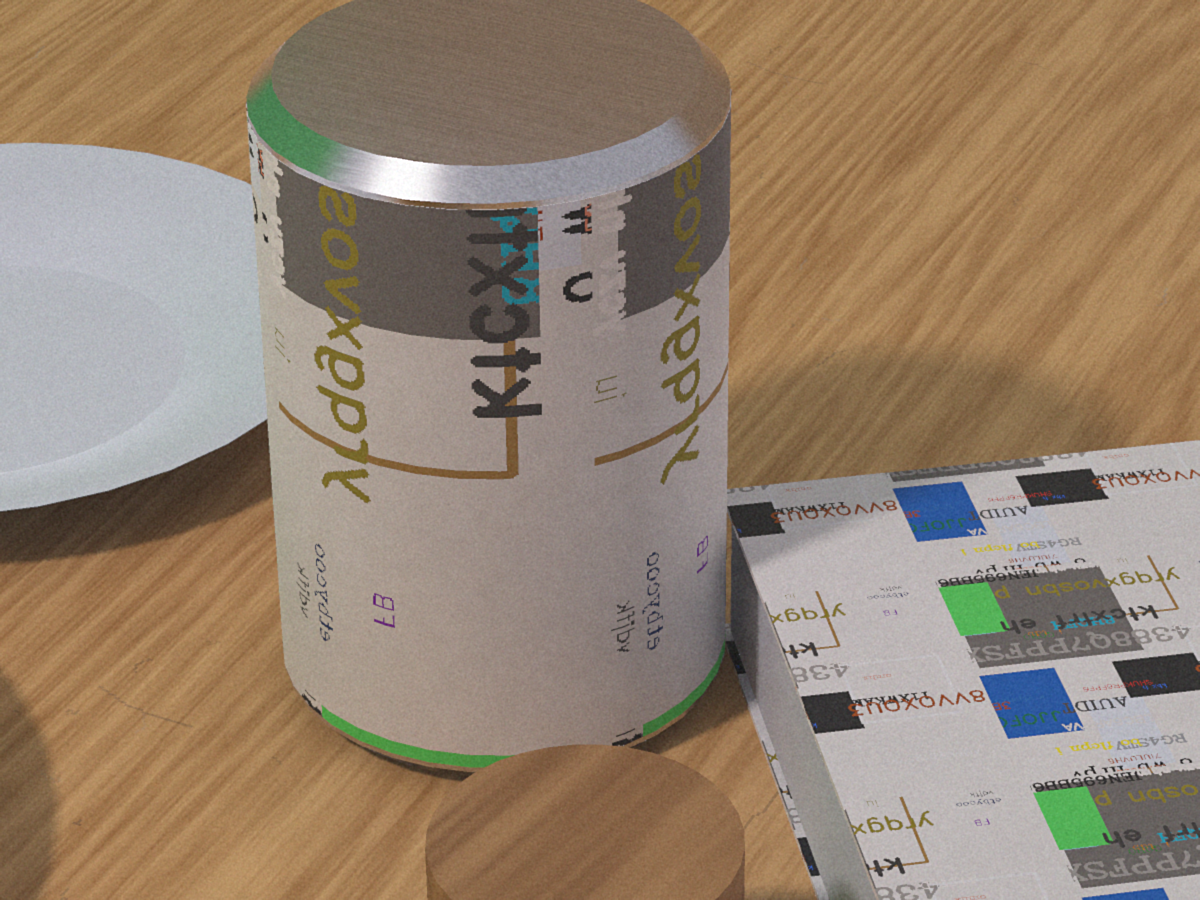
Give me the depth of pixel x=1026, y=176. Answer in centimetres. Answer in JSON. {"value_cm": 75.1}
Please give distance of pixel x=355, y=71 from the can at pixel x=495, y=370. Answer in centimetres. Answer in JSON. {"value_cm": 5.2}
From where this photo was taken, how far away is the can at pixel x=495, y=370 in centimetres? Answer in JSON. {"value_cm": 53.1}
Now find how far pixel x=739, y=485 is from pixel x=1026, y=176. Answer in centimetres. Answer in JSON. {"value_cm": 13.6}
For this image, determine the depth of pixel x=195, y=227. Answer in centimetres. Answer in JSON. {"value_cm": 71.1}
